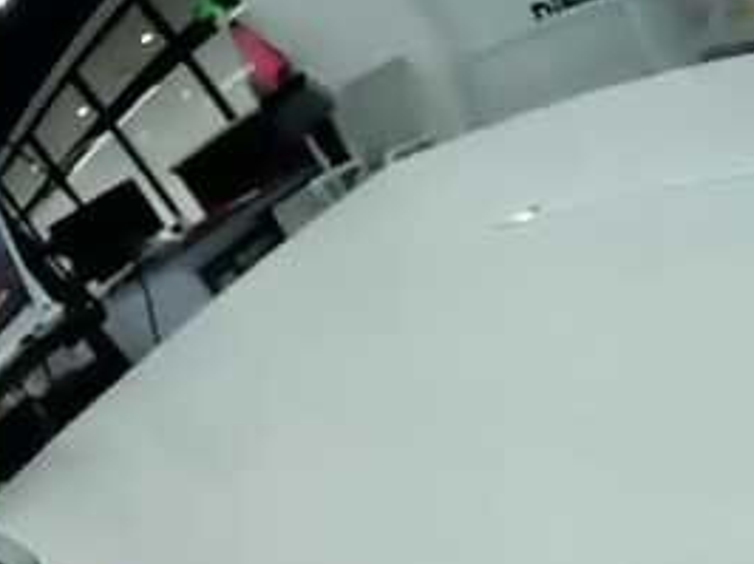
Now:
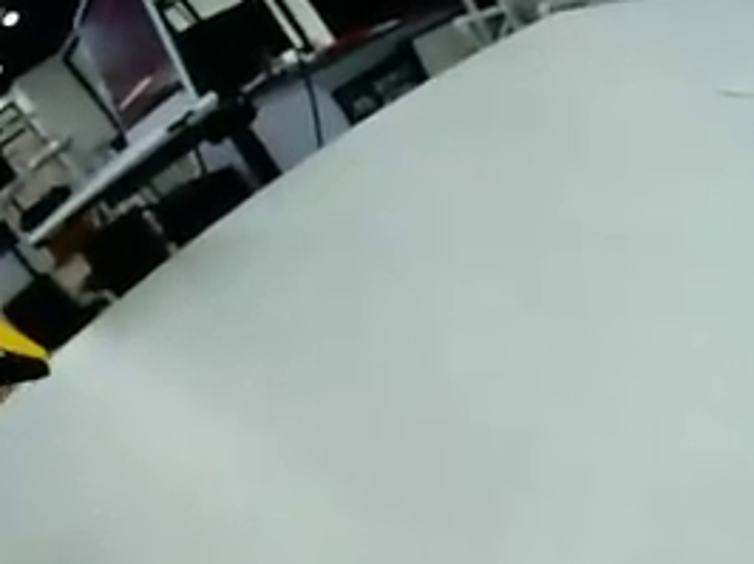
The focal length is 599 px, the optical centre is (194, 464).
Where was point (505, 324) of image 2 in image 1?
[247, 508]
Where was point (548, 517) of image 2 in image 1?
out of view
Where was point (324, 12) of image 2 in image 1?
[194, 187]
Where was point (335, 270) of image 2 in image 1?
[141, 471]
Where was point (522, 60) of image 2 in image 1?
[341, 229]
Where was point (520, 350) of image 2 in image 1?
[251, 529]
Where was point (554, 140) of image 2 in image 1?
[336, 315]
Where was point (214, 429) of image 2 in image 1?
out of view
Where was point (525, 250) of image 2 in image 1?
[280, 435]
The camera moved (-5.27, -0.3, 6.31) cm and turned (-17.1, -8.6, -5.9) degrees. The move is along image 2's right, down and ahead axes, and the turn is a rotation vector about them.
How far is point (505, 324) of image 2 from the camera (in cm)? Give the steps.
Same point in image 1: (247, 508)
Lens distortion: too large to triangulate
Estimated depth ≈ 20.7 cm
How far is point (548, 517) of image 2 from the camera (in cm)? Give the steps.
Same point in image 1: out of view, so can't triangulate
Estimated depth ≈ 14.0 cm
